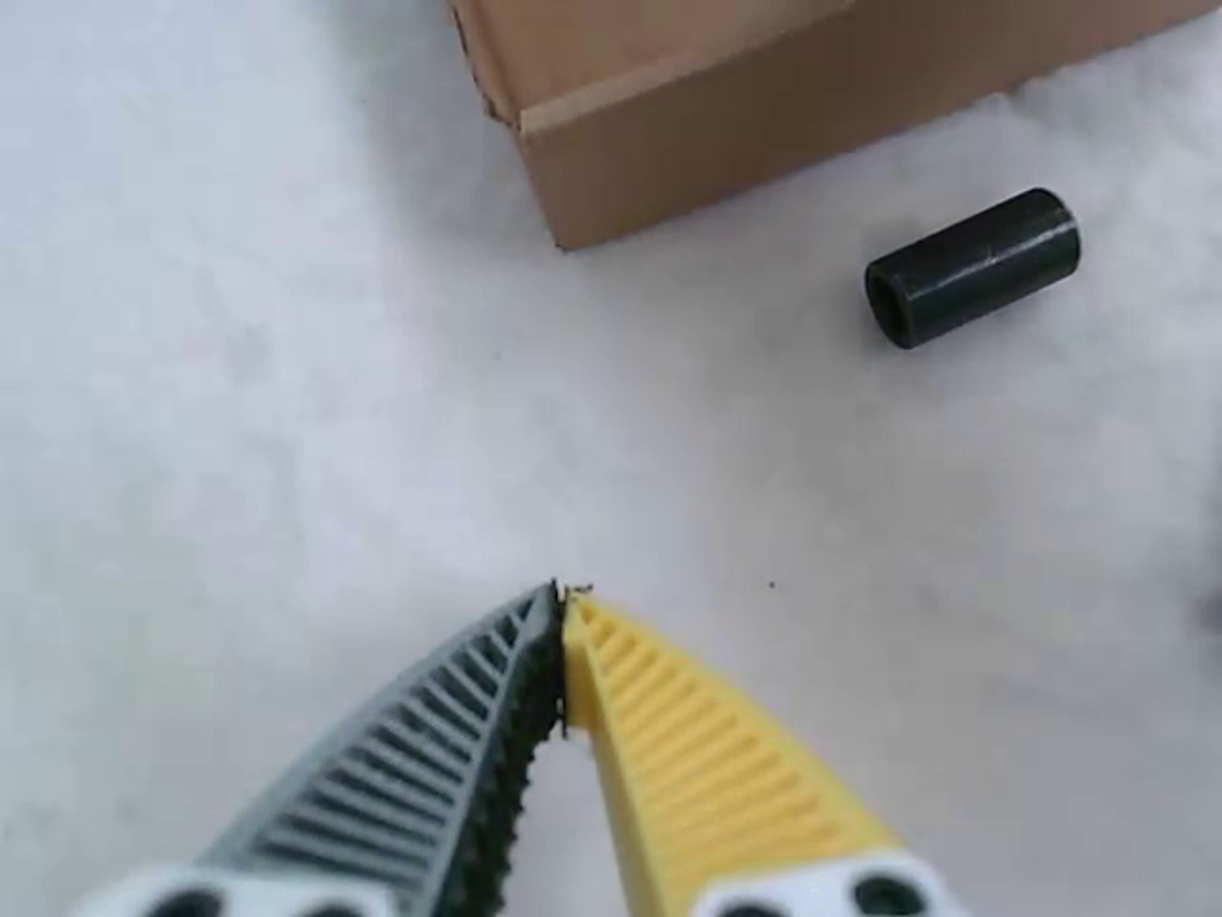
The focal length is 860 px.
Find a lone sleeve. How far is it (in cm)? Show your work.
Location: (970, 264)
Edges: (954, 223), (994, 310)
Apparent size = sqrt((994 - 954)^2 + (310 - 223)^2) = 96 px
Actual size: about 1.8 cm
Depth = focal length * actual size / apparent size = 860 * 1.8 / 96 = 16.1 cm
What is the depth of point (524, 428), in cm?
17.7
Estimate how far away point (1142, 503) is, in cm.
15.4
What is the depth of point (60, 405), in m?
0.197
